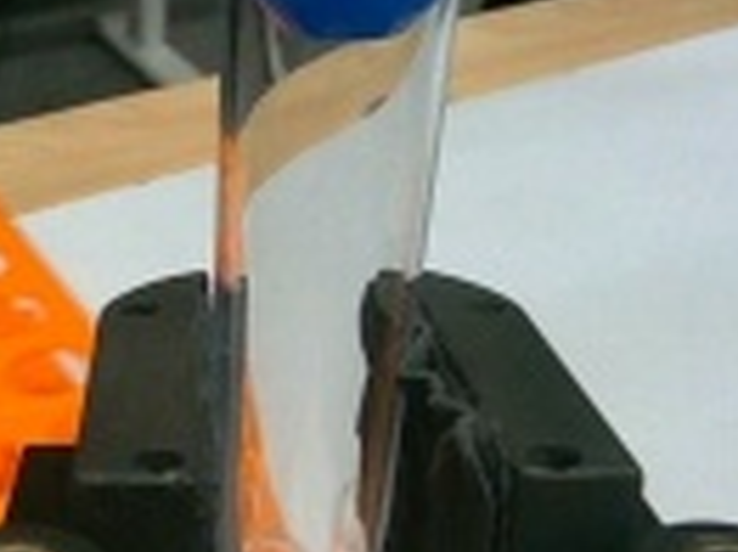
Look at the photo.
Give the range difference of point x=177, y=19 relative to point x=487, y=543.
2.010 metres.
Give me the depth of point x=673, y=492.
0.316 metres.
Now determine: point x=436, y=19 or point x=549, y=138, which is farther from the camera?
Point x=549, y=138.
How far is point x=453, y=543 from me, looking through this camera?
0.082 metres.
